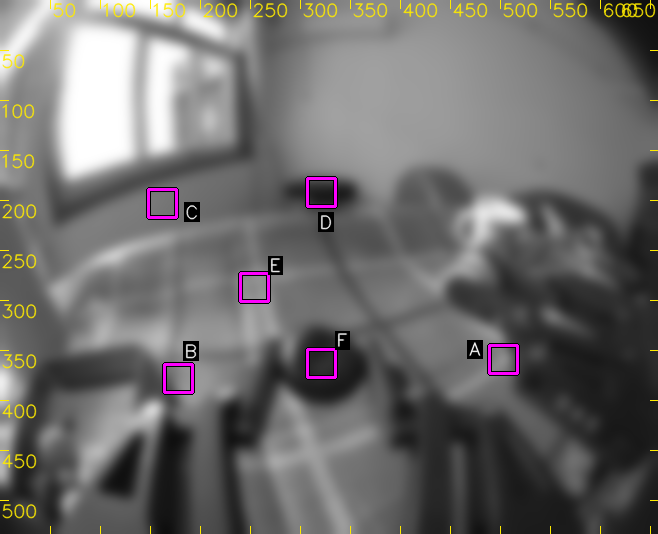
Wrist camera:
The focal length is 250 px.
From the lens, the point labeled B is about 18.0 cm away.
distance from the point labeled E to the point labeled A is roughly 27.5 cm
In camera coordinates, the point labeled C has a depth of 113.8 cm.
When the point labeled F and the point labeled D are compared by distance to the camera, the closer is the point labeled F.
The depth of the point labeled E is 28.1 cm.
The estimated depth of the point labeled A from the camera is 18.5 cm.
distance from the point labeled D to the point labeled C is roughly 118.8 cm
